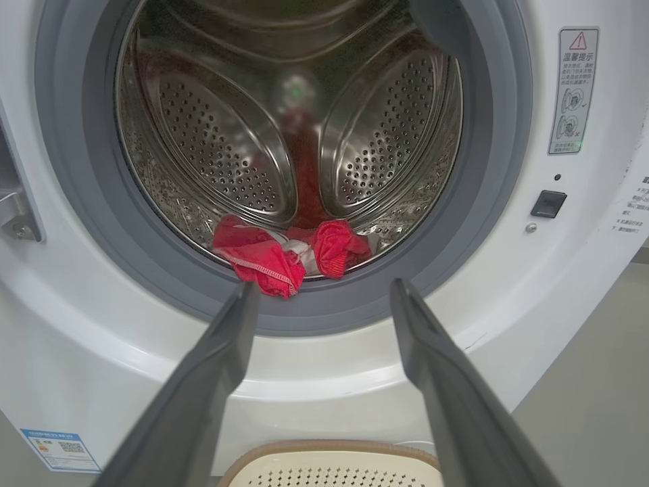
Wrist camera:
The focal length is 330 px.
point (92, 106) further from lens than point (349, 141) Answer: No.
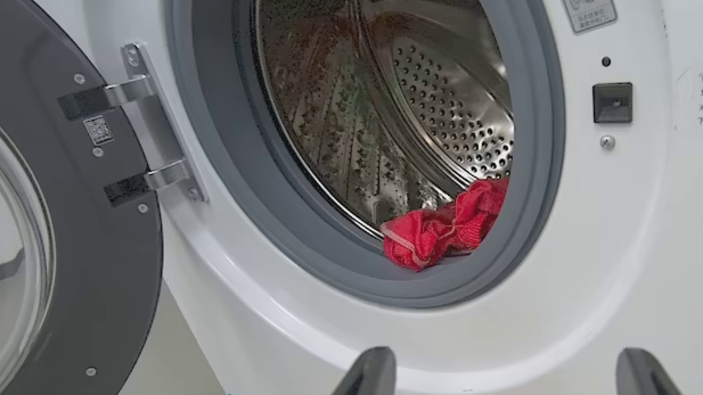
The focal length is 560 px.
point (631, 175) further from lens than point (304, 169) Answer: No.
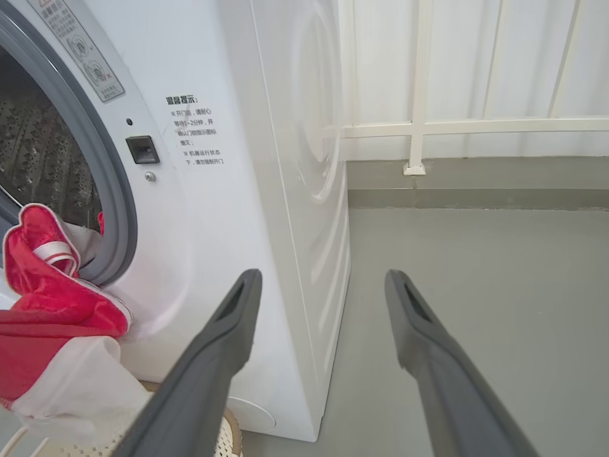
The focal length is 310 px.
point (333, 315) further from lens than point (216, 296) Answer: Yes.
